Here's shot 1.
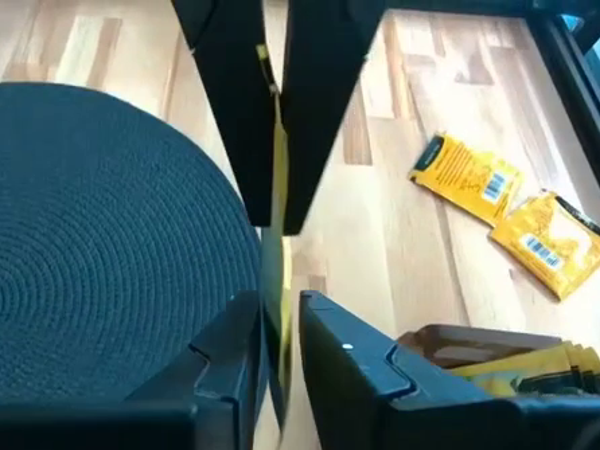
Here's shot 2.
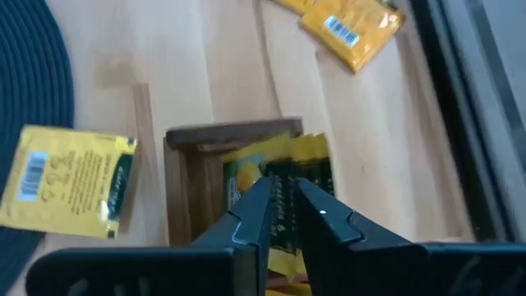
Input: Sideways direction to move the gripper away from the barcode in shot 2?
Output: Left.
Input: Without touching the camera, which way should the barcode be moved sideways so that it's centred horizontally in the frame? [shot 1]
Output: Left.
